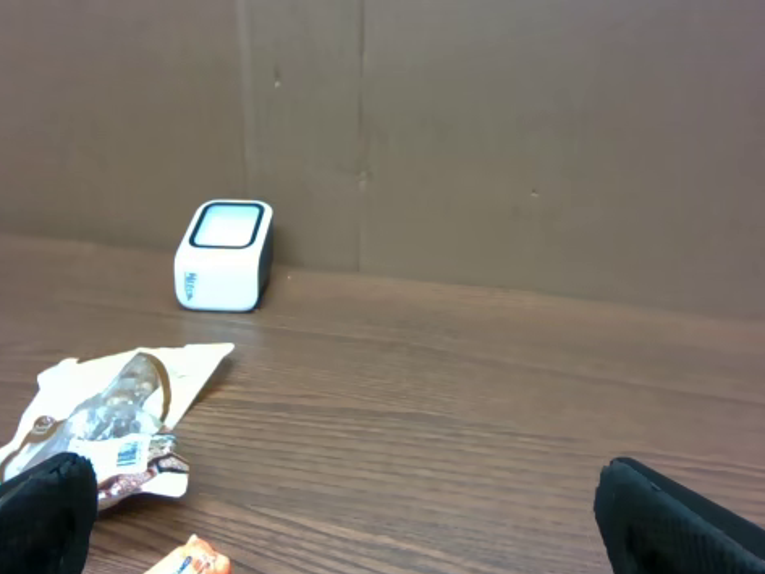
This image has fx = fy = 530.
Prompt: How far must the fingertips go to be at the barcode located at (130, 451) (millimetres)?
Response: Estimated at 262 millimeters.

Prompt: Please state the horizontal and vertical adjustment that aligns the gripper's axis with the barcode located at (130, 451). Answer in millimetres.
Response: Move the gripper 132 millimeters left and 147 millimeters down.

